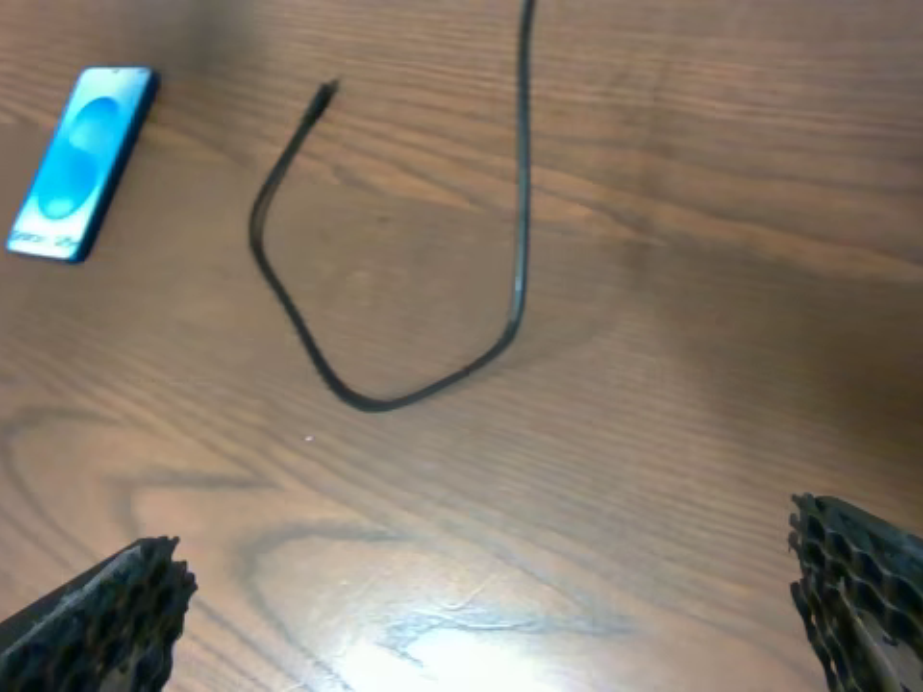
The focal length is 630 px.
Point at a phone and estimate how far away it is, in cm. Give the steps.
Pixel: (70, 195)
Edges: (43, 256), (122, 68)
Size in the image = √((122 - 43)² + (256 - 68)²) = 204 px
Actual size ≈ 15.1 cm
Depth = focal length · actual size / size in the image = 630 · 15.1 / 204 = 46.6 cm
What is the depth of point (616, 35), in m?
0.359
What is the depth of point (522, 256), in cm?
33.6
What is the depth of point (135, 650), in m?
0.084
